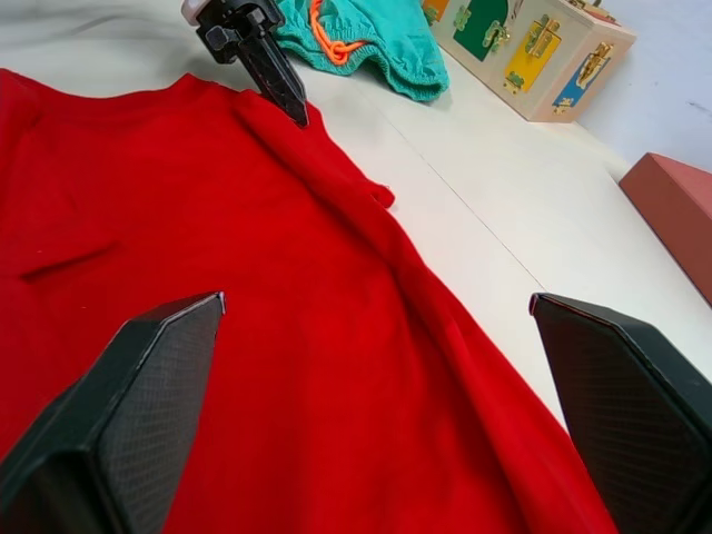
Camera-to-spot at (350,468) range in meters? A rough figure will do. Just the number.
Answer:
0.19
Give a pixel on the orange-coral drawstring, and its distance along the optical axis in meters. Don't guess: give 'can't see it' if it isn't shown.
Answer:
(330,49), 0.46 m
